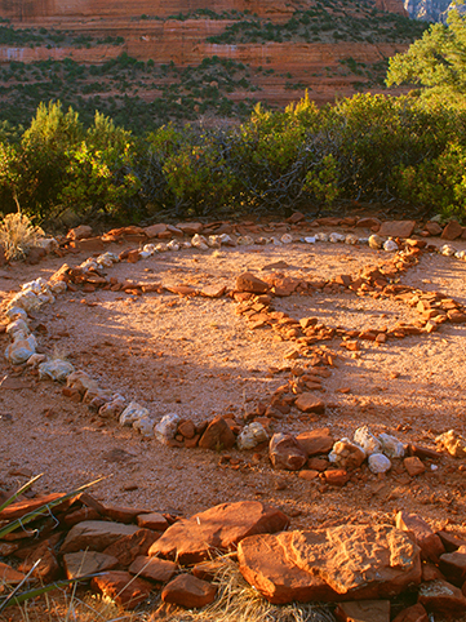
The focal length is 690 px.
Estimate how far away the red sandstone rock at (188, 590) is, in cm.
243.2
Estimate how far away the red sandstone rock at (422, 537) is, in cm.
276.3
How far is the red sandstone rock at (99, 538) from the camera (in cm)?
282.0
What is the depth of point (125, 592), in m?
2.47
